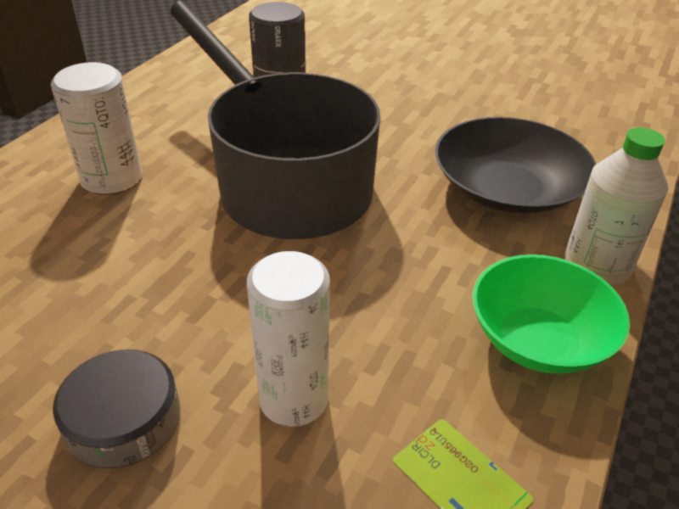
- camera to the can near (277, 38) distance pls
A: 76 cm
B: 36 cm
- A: 76 cm
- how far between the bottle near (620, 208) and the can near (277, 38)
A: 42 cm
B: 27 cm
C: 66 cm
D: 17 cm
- A: 42 cm
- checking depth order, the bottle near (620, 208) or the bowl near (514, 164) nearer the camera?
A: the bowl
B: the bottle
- B: the bottle
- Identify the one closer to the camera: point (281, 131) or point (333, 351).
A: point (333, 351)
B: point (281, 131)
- A: point (333, 351)
